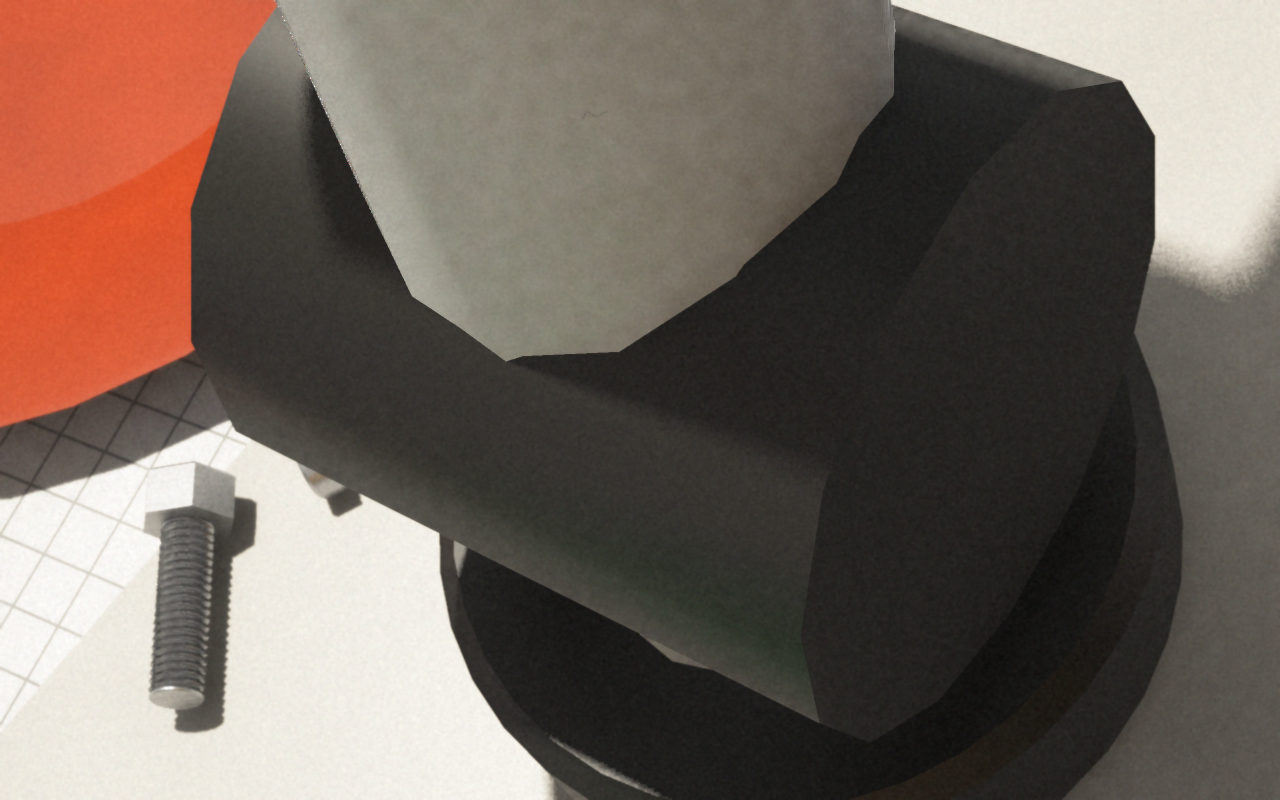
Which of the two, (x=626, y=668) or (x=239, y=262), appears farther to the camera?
(x=626, y=668)

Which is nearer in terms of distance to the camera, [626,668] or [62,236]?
[626,668]

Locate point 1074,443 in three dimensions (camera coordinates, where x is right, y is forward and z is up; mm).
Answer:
(60, 337, -6)

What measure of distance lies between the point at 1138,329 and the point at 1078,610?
0.074 m

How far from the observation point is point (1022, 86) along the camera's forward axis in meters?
0.285

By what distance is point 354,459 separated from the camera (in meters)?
0.321

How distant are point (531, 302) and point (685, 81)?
40 mm

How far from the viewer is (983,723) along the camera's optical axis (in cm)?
35.1

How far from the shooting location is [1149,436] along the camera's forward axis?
1.200 ft

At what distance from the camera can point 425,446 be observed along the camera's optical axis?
0.305m

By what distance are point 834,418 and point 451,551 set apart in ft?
0.439

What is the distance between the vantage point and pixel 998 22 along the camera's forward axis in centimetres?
44.8

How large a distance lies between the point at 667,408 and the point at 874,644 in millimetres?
45

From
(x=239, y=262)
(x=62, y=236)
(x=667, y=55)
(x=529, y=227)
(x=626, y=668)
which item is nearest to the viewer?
(x=667, y=55)

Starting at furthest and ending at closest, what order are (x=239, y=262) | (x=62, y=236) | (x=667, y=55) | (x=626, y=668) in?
1. (x=62, y=236)
2. (x=626, y=668)
3. (x=239, y=262)
4. (x=667, y=55)

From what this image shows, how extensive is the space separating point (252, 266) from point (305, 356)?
1.3 cm

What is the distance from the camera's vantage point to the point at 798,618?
0.915ft

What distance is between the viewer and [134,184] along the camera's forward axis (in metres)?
0.484

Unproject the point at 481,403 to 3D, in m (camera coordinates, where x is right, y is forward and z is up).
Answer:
(-0.019, 0.296, 0.000)

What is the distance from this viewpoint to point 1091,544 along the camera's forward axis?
0.359 meters

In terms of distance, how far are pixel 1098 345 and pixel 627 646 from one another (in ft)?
0.294

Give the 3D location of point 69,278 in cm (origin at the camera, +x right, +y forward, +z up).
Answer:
(-11.1, 47.0, 2.4)
